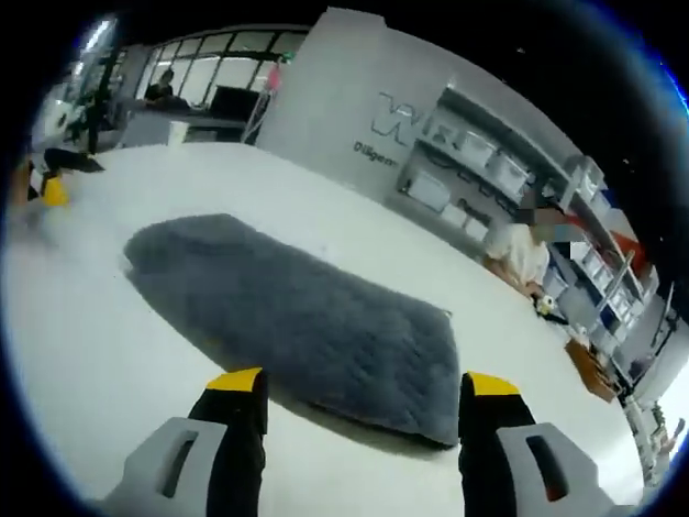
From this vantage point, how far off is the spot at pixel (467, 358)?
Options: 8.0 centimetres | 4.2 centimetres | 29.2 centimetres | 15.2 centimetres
29.2 centimetres

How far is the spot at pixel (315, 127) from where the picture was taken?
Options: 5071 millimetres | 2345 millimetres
2345 millimetres

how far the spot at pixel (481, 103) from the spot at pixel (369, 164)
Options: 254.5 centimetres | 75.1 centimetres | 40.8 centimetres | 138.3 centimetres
138.3 centimetres

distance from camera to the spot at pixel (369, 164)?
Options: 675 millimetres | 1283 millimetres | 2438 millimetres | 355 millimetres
2438 millimetres

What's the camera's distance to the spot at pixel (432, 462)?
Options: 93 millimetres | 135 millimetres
135 millimetres

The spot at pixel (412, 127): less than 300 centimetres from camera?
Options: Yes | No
Yes

